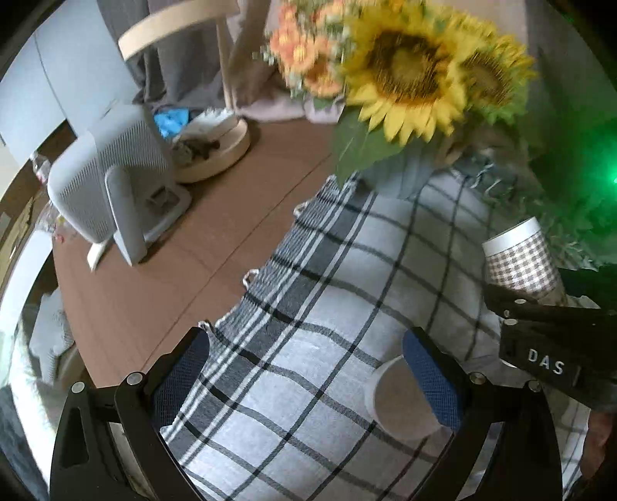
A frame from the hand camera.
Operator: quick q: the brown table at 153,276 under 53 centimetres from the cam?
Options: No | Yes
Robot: Yes
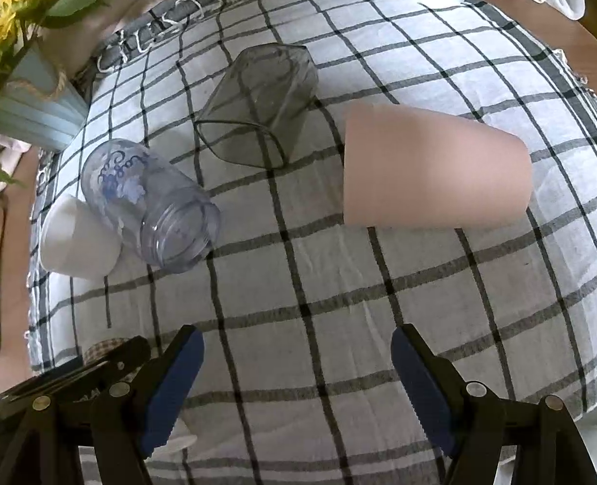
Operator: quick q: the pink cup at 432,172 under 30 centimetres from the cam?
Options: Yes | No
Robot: Yes
